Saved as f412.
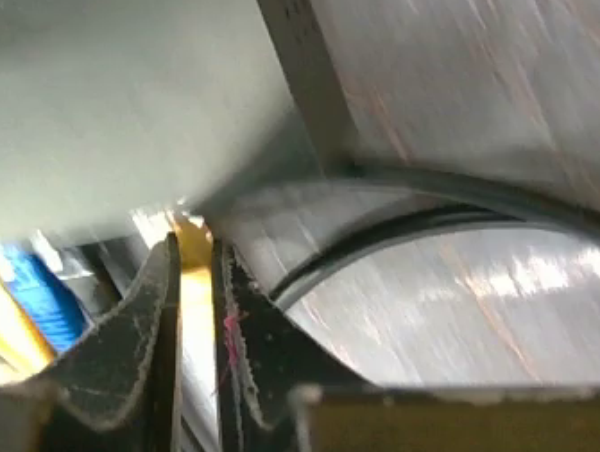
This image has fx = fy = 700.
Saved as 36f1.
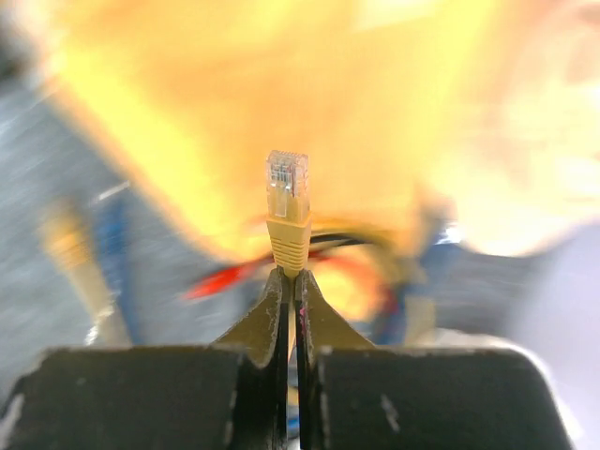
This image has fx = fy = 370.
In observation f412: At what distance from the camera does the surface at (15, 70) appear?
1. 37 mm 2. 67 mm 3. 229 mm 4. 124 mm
4. 124 mm
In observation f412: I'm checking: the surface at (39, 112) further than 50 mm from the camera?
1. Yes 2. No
1. Yes
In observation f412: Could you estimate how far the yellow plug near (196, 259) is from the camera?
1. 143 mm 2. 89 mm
1. 143 mm
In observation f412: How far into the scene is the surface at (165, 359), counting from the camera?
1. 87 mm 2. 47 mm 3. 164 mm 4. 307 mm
1. 87 mm
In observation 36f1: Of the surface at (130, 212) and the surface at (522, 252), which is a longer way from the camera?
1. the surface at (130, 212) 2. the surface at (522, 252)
2. the surface at (522, 252)
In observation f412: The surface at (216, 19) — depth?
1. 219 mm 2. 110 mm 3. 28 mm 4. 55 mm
2. 110 mm
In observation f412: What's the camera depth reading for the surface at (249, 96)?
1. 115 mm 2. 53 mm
1. 115 mm
